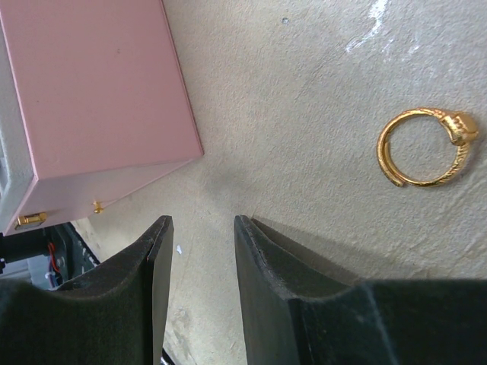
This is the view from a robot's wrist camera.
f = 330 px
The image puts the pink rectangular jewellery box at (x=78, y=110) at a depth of 13 cm.
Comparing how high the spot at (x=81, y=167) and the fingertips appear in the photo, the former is higher.
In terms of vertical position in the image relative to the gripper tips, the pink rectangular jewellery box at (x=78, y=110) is further up.
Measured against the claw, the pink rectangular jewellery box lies left.
